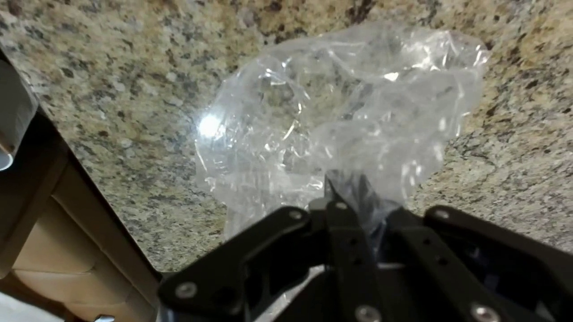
Going by depth from the camera, is point 100,30 the nearer one relative to point 234,120?
Yes
Camera-wise, point 57,111 or point 302,43, which is closer?
point 302,43
Do you think point 234,58 or point 217,285 is closer to the camera?
point 217,285
how far is point 302,43 from point 234,58 in real life
Report lengths in centimeters. Roughly is fine. Just the number.
5
Depth of point 66,82 from the viewer in centimeters? Roughly is fine. Just the number.
23
Report the point-to-point distance between point 100,30 and point 217,285. Report lengths in centimeters. Roughly is fine. Just the number.
19
